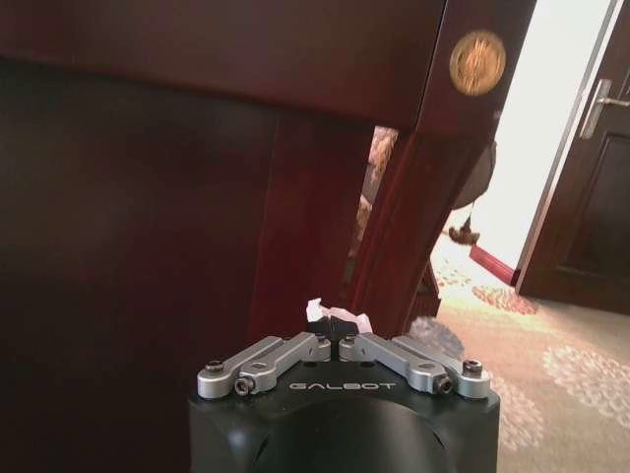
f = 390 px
[request] camera to the spot at (x=486, y=76) distance pls
Reply in plain English.
[reply] The distance between the lens and the spot at (x=486, y=76) is 0.30 m.
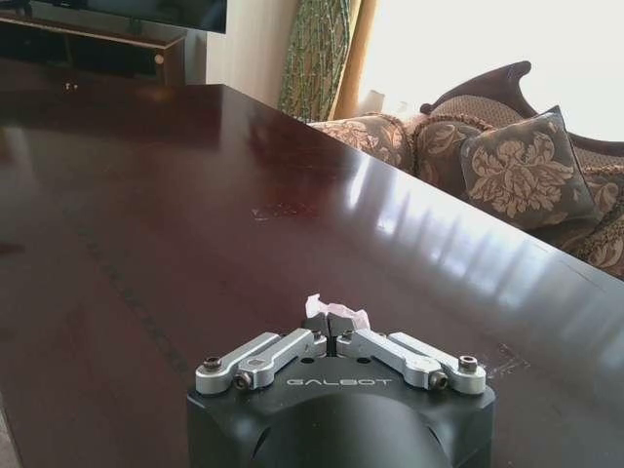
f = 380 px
[request] camera to the spot at (x=253, y=48) distance pls
Reply in plain English.
[reply] The distance between the lens and the spot at (x=253, y=48) is 2.51 m.
